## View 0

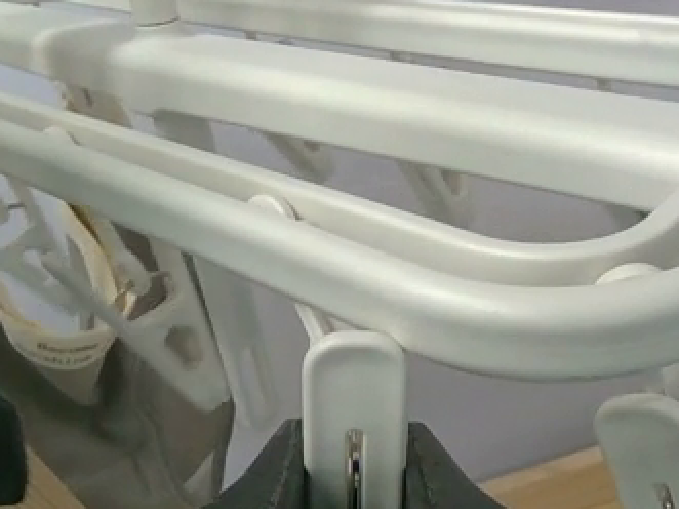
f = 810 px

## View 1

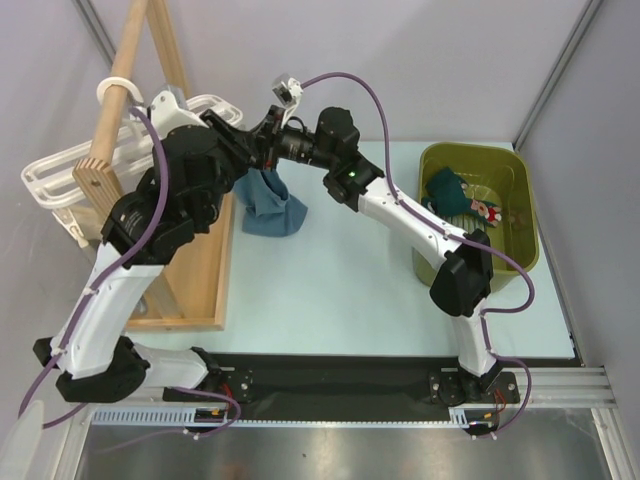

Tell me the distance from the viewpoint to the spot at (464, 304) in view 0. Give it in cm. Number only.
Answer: 10.8
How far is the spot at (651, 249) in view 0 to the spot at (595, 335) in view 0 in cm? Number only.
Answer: 2.5
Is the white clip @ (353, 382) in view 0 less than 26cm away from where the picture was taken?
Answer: yes
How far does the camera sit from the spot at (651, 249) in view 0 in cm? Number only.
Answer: 12.0
